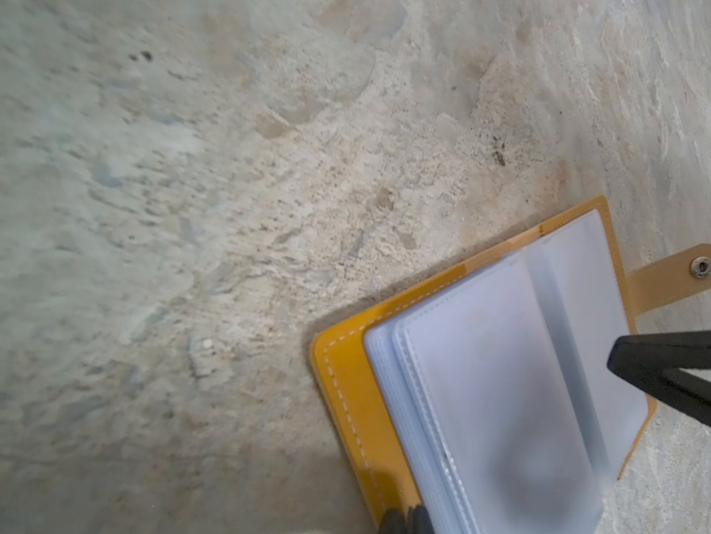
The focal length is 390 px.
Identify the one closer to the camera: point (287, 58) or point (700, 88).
point (287, 58)
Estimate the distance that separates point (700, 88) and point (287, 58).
38.9 centimeters
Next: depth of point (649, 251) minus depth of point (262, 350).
11.8 centimeters
